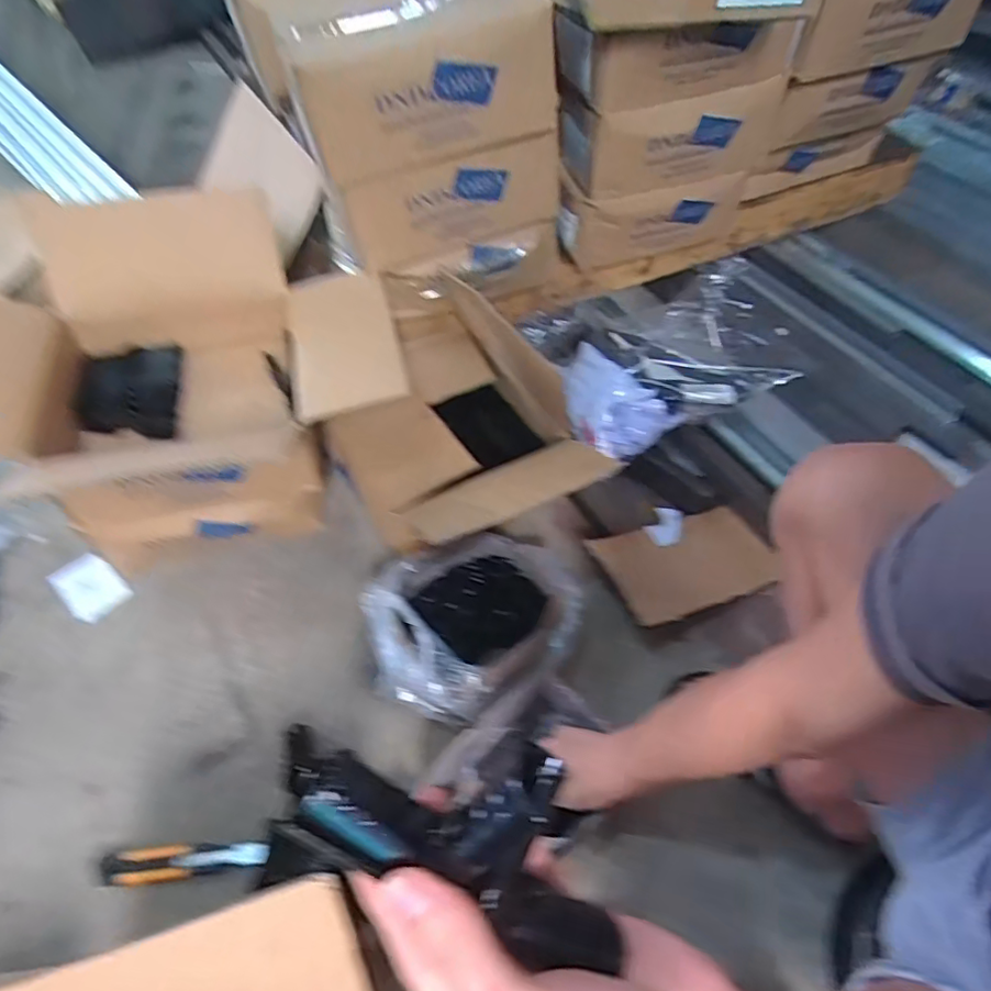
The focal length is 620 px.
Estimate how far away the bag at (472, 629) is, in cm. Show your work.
Opposite edges: (360, 605), (584, 605)
Physical size ≈ 28.9 cm
Size in pixels = 584 - 360 = 224 px
Distance from the camera = focal length · physical size / size in pixels = 620 · 28.9 / 224 = 80.0 cm
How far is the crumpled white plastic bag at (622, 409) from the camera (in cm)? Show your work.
Opposite edges: (576, 349), (681, 422)
Physical size ≈ 20.0 cm
Size in pixels = √((681 - 576)² + (422 - 349)²) = 128 px
Distance from the camera = focal length · physical size / size in pixels = 620 · 20.0 / 128 = 96.9 cm
